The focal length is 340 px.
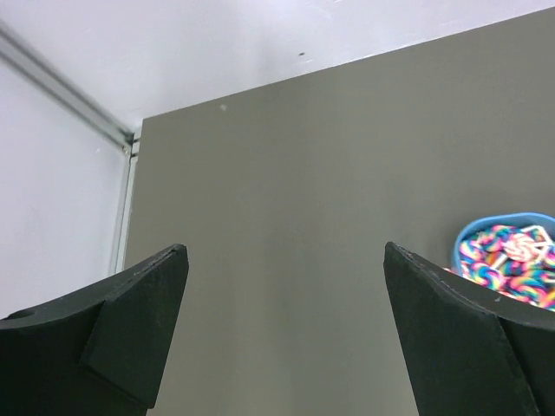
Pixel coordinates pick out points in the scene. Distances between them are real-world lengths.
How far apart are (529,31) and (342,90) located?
9.42 inches

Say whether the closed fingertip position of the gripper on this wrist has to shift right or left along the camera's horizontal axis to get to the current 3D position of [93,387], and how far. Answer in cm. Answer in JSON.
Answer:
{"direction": "left", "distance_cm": 4.6}

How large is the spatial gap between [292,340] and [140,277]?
0.296 metres

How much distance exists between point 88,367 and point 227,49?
46.4 centimetres

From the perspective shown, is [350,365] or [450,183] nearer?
[350,365]

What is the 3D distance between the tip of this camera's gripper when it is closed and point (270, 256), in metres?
0.265

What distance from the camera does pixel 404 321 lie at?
0.123 meters

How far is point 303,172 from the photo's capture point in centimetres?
44.3

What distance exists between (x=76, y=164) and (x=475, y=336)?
22.36 inches

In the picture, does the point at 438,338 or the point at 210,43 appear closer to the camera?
the point at 438,338

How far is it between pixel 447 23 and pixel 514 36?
0.271 feet

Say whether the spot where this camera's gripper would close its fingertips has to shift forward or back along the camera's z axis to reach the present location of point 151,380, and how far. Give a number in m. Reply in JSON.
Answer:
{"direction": "back", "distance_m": 0.037}

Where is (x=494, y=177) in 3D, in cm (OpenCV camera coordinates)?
(23.4, -3.5, 36.9)

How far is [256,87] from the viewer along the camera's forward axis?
1.728ft

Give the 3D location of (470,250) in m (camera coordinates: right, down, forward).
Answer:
(0.177, 0.040, 0.316)

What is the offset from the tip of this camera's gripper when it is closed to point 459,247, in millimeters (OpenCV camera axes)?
(166, 18, 169)

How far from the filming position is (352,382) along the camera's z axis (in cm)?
33.5

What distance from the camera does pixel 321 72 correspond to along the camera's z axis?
49.9cm

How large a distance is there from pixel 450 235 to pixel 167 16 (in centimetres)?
42.2

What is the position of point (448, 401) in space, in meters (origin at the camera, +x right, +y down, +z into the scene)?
(0.045, 0.052, 0.090)

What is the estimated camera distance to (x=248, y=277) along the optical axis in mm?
409

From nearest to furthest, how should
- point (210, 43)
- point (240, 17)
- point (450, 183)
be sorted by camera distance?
point (450, 183) → point (240, 17) → point (210, 43)

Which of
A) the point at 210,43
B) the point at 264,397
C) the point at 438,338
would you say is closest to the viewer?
the point at 438,338

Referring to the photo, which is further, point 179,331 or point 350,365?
point 179,331

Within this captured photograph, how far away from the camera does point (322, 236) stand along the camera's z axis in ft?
1.319

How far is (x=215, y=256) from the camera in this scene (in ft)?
1.424

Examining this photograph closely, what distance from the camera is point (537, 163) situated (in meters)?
0.361
